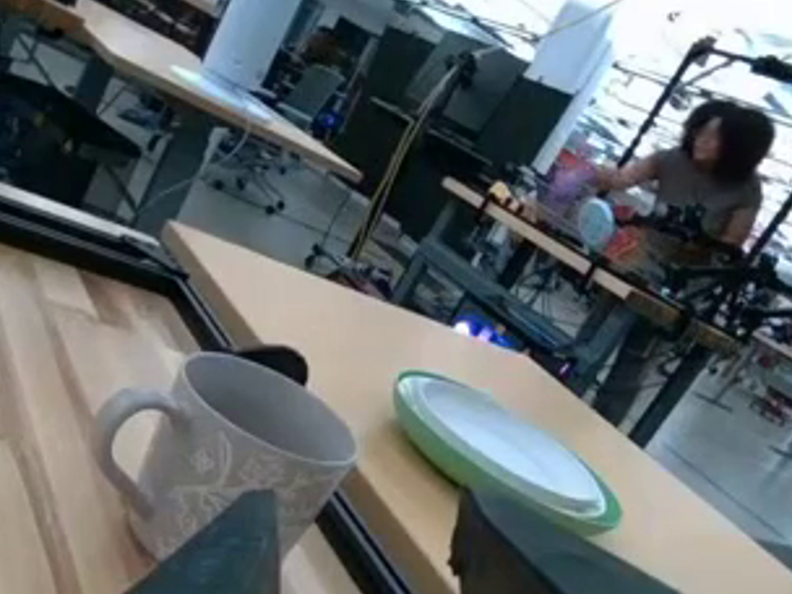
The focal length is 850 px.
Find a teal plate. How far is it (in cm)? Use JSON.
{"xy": [478, 441], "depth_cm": 79.1}
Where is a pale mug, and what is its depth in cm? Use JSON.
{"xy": [246, 449], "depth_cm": 40.0}
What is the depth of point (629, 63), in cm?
462.2
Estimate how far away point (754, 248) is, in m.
3.259
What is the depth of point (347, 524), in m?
0.545
